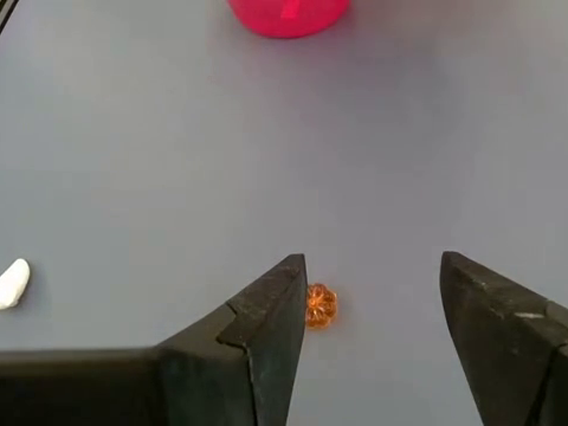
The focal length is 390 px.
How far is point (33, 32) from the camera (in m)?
0.326
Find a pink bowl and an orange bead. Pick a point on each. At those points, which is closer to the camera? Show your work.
Pink bowl: at (278, 18), depth ~ 27.7 cm
Orange bead: at (322, 297), depth ~ 20.1 cm
Compare the depths: 20.1 < 27.7
Answer: orange bead
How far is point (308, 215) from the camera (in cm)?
23.0
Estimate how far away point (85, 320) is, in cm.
21.2
